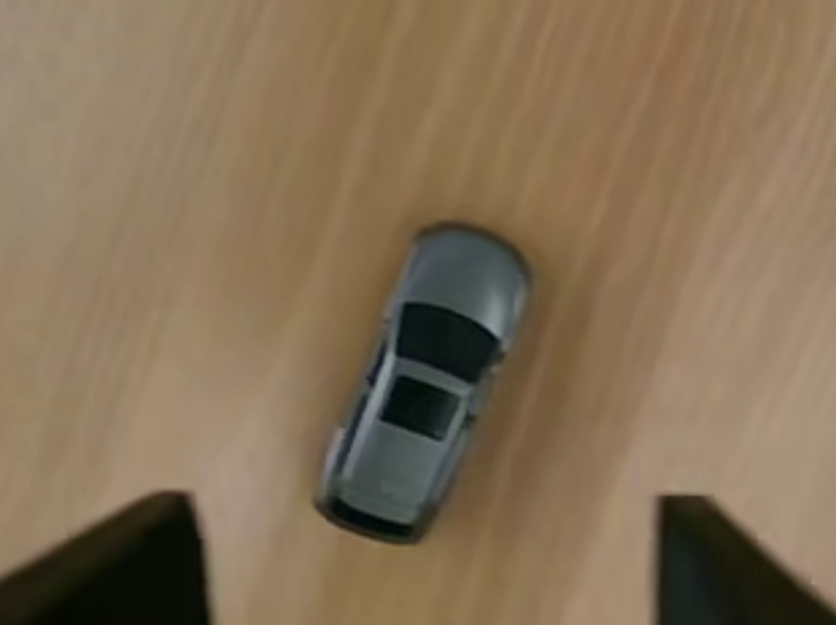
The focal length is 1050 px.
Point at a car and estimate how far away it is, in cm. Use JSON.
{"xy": [454, 305], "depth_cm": 21.5}
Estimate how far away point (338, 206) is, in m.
0.23
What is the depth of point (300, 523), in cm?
23.3
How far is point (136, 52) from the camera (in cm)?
22.3
